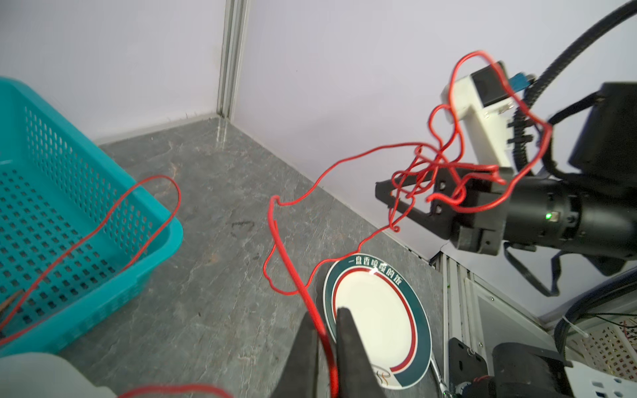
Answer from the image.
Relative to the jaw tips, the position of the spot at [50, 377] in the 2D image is lower.
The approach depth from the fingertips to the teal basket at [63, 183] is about 23 cm.
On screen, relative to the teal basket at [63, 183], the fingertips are lower.
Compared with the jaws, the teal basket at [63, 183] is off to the left.
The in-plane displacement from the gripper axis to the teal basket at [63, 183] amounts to 35 cm to the left and 4 cm down.
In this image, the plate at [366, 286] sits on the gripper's right.
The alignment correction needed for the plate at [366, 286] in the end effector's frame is 8 cm to the right and 24 cm down.
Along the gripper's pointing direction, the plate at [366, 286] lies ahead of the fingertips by 24 cm.
